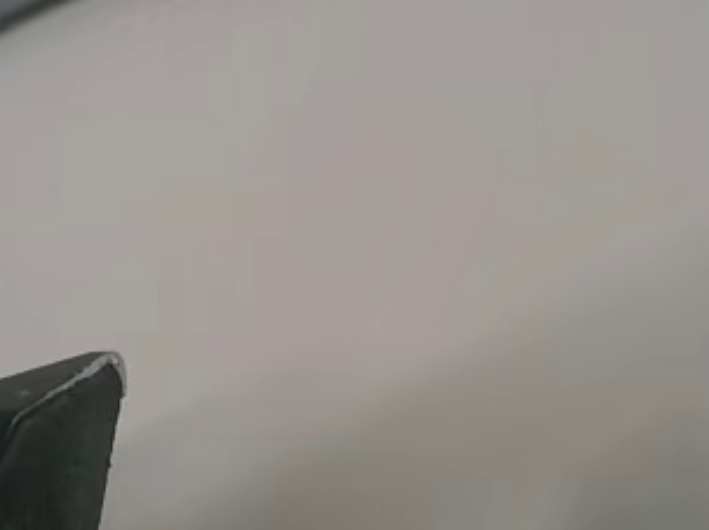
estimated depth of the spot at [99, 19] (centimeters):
18.3
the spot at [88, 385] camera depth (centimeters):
9.1
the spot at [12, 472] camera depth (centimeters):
7.0
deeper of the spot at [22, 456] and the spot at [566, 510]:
spot at [566, 510]
